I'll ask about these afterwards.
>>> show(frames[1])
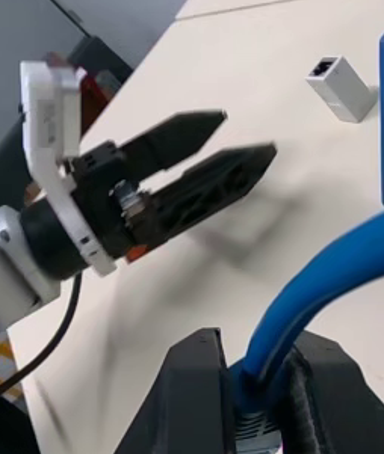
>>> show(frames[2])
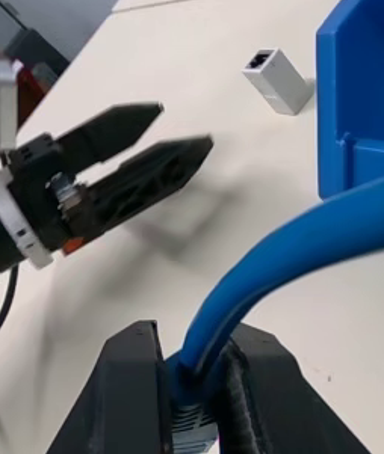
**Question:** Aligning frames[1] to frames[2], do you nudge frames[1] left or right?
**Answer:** Left

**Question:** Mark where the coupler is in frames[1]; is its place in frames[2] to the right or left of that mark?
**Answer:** Left

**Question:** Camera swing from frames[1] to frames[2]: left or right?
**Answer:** Right

